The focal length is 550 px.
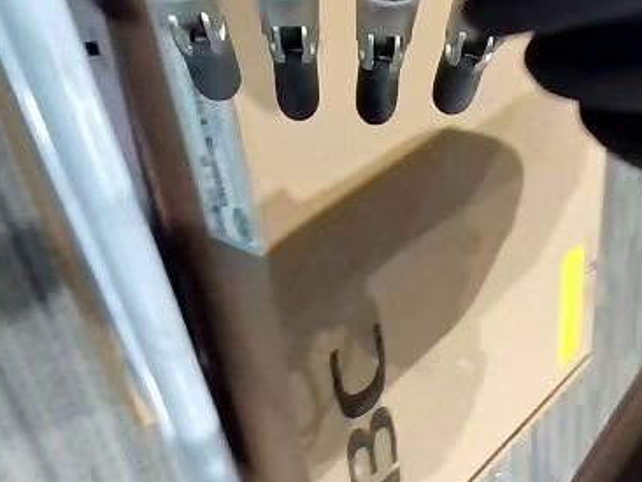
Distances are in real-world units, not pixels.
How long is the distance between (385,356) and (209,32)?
9.12 inches

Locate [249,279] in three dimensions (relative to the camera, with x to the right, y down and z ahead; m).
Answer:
(-0.034, 0.019, 0.267)

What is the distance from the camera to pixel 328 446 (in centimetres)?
30.4

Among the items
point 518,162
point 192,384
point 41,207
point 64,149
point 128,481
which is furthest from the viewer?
point 128,481

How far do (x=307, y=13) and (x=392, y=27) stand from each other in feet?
0.077

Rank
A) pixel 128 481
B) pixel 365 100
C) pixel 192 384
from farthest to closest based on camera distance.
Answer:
pixel 128 481, pixel 192 384, pixel 365 100

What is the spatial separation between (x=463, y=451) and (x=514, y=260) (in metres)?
0.143

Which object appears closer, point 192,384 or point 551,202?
point 192,384

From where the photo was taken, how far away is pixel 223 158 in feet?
0.799

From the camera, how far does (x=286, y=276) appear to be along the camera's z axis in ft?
0.857

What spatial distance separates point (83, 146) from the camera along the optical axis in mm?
226

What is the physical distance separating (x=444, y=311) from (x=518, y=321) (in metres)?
0.088

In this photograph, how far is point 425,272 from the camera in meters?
0.324

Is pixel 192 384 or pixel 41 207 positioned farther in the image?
pixel 41 207

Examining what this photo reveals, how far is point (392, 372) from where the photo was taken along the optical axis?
0.325 m

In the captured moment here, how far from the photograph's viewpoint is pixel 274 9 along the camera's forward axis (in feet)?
0.431

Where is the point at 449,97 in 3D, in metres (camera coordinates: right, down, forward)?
(0.043, -0.048, 0.181)

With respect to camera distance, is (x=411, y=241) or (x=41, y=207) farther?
(x=41, y=207)

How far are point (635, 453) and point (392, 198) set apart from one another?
6.51 inches

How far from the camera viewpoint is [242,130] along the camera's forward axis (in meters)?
0.229

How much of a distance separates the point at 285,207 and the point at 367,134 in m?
0.058

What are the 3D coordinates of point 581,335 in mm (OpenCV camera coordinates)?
(228, 83, 467)

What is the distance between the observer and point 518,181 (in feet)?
1.184
